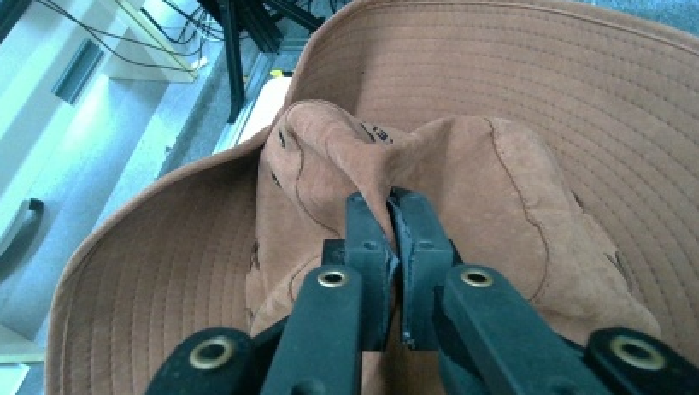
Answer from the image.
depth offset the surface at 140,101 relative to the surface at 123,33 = 0.36 m.
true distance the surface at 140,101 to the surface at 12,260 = 0.83 m.
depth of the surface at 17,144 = 1.08 m.
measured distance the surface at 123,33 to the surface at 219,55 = 0.38 m.
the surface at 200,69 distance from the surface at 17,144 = 0.72 m.
